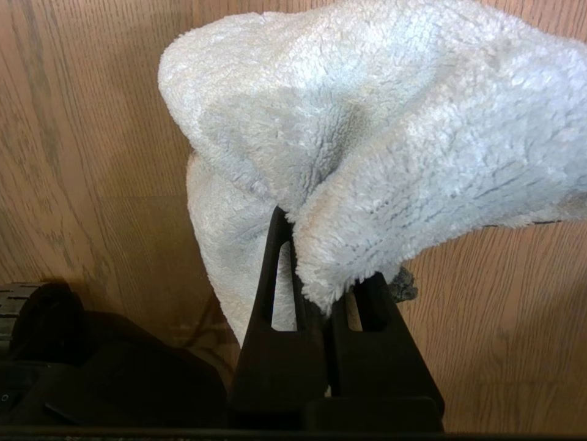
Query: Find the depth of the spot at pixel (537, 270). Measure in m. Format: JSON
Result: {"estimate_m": 0.516}
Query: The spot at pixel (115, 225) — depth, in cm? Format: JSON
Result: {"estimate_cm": 48.2}
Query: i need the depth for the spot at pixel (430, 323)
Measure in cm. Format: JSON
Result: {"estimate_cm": 55.2}
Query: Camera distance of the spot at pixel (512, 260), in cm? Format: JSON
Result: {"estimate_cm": 51.3}
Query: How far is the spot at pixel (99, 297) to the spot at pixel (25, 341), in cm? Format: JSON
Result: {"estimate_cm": 11.4}
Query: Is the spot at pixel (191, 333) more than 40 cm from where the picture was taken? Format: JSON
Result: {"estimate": true}
